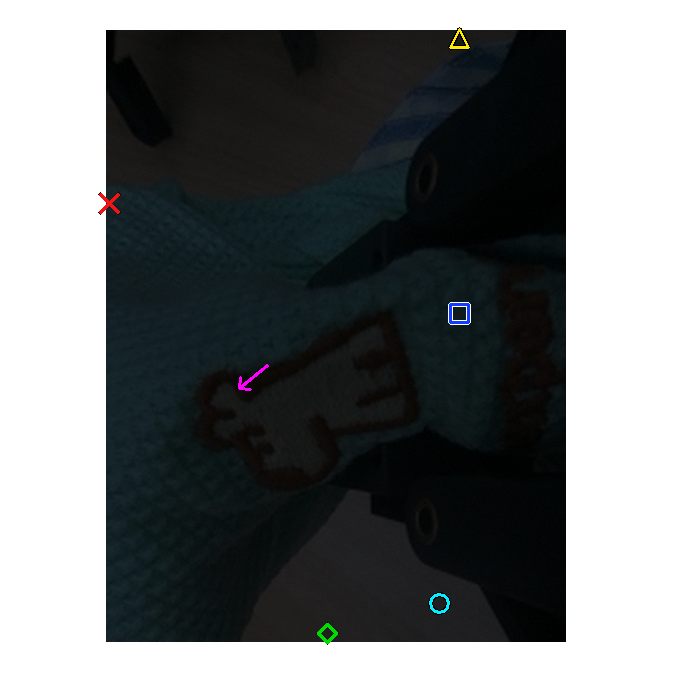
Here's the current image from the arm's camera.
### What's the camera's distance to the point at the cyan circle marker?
The point at the cyan circle marker sits about 8.7in away.

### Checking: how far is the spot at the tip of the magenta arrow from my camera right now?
Depth: 2.9in.

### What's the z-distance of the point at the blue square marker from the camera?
The point at the blue square marker sits about 2.8in away.

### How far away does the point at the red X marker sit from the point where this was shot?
It's 4.3in away.

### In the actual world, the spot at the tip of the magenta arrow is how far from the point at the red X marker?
Close to 2.3in.

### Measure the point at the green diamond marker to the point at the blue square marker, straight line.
~8.9in

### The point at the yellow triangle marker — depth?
The point at the yellow triangle marker sits about 10.1in away.

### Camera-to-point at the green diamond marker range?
Around 9.6in.

